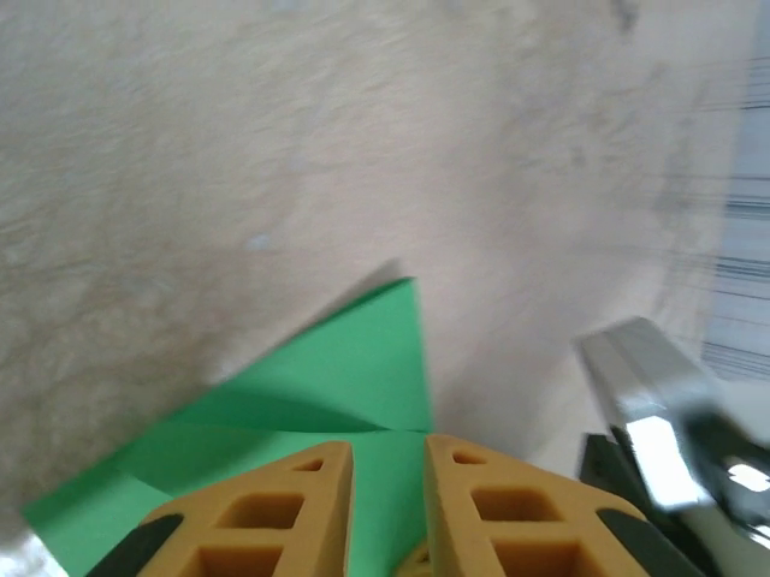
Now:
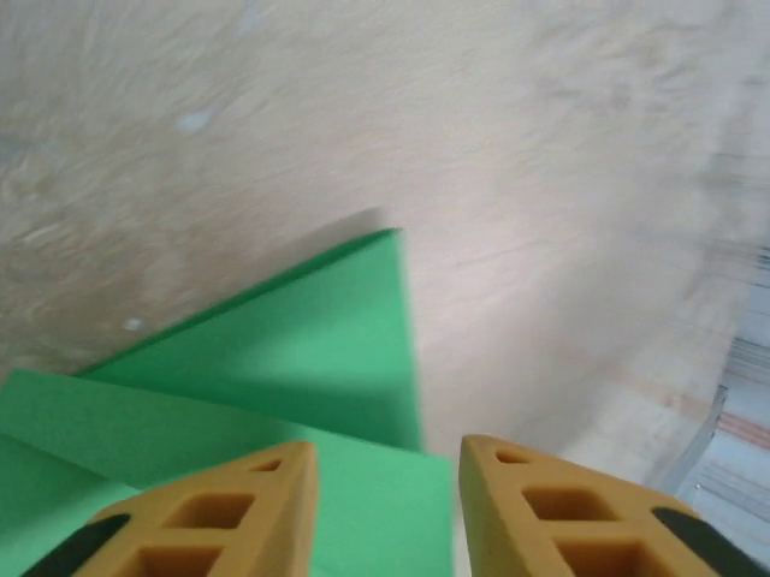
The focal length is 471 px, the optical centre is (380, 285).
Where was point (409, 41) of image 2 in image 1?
[409, 149]
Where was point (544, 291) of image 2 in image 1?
[532, 328]
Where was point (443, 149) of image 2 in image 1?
[441, 227]
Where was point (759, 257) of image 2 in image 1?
[717, 266]
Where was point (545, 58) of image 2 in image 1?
[514, 139]
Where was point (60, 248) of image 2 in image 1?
[169, 354]
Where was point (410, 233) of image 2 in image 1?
[421, 299]
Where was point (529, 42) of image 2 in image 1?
[500, 130]
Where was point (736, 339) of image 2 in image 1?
[707, 343]
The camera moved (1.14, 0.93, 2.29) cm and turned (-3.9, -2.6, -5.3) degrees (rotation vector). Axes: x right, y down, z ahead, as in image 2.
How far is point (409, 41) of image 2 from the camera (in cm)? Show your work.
In image 1: (409, 149)
Lens distortion: small
Corrected for the turn = (409, 149) rotated by (3.9, 2.6, 5.3) degrees = (446, 117)
Shift in y = 117 - 41 = 76 px
Pixels from centre = 117 - 285 = -168 px
Depth = (focal length × move down - pixels from centre × move ahead) / shift = (471 × 0.93 - (-168) × 2.29) / 76 = (438.03 - (-384.72)) / 76 = 822.75 / 76 = 10.8 cm
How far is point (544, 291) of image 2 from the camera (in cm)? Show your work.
In image 1: (532, 328)
Lens distortion: small
Corrected for the turn = (532, 328) rotated by (3.9, 2.6, 5.3) degrees = (552, 311)
Shift in y = 311 - 291 = 20 px
Pixels from centre = 311 - 285 = 26 px
Depth = (focal length × move down - pixels from centre × move ahead) / shift = (471 × 0.93 - 26 × 2.29) / 20 = (438.03 - 59.54) / 20 = 378.49 / 20 = 18.9 cm
